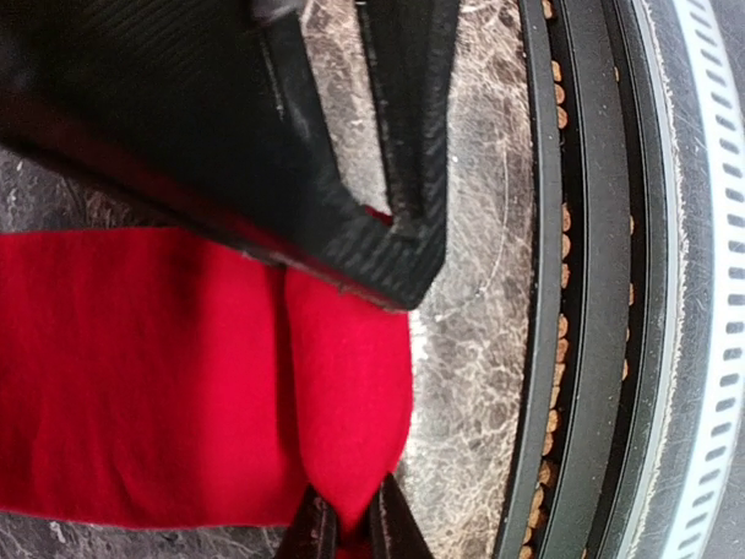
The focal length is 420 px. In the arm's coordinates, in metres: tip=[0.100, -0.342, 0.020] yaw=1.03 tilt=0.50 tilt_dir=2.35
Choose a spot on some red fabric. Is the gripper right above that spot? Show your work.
Red fabric: at (130, 399)
Going straight down, the gripper lands at: (351, 485)
Gap right in the image ≈ -0.053 m
Gap up in the image ≈ 0.020 m
Image right, in the arm's axes = (cos(yaw), sin(yaw)) = (cos(1.03), sin(1.03)) = (0.515, 0.857)
Image up, in the arm's axes = (-sin(yaw), cos(yaw)) = (-0.857, 0.515)
Move = gap right × image right + gap up × image up = -0.053 × (0.515, 0.857) + 0.020 × (-0.857, 0.515) = (-0.044, -0.035) m
Goal = tip + move = (0.100, -0.342) + (-0.044, -0.035) = (0.056, -0.377) m
Length of the move = √((-0.044)² + (-0.035)²) = 0.056 m
Lined up (within 0.02 m)? 0.056 ≥ 0.02, so no
